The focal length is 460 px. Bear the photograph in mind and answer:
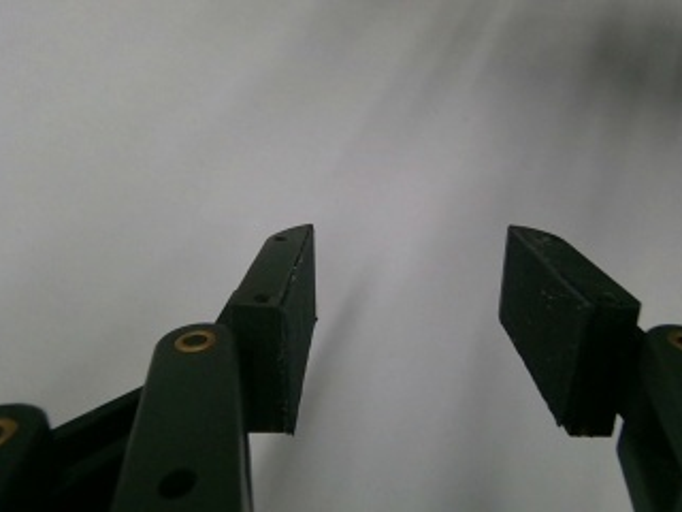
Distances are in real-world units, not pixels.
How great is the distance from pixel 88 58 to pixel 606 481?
0.240 metres

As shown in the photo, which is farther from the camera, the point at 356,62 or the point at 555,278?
the point at 356,62

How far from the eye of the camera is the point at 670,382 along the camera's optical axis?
59mm

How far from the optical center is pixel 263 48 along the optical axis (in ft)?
0.660

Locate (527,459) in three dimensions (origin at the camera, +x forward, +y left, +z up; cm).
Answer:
(14.2, -5.9, -6.4)

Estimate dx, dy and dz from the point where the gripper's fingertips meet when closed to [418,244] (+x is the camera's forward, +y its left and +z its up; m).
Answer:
(0.059, -0.013, 0.006)

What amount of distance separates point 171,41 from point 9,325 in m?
0.126

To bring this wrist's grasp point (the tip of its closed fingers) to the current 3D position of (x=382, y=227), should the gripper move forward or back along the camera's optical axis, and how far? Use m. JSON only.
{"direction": "forward", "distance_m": 0.060}

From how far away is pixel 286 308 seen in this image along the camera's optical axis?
7.5cm

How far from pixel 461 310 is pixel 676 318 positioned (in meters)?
0.089

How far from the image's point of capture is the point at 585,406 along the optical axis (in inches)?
2.94

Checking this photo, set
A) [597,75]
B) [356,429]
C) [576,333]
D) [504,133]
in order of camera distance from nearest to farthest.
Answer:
[576,333]
[356,429]
[504,133]
[597,75]

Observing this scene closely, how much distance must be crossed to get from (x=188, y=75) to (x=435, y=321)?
0.448ft

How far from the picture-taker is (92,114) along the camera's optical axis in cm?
17.4

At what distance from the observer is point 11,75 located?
176 mm

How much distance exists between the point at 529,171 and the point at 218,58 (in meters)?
0.139

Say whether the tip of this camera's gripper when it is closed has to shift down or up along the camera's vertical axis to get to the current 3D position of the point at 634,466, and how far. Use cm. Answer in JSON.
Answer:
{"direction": "down", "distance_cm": 3.0}

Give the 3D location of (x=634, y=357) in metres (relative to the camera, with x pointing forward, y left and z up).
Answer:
(0.070, -0.046, -0.016)

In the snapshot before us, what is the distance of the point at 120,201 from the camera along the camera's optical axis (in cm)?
16.0

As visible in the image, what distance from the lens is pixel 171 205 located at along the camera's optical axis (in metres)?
0.162

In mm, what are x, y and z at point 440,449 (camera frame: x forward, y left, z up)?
(140, -30, -59)

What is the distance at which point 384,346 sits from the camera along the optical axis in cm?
15.2

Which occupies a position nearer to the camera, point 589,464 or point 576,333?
point 576,333

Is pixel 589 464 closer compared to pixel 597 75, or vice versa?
pixel 589 464

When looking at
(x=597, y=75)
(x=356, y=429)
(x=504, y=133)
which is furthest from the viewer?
(x=597, y=75)

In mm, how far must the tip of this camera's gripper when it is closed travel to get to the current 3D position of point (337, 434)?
60

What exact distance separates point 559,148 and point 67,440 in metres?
0.207
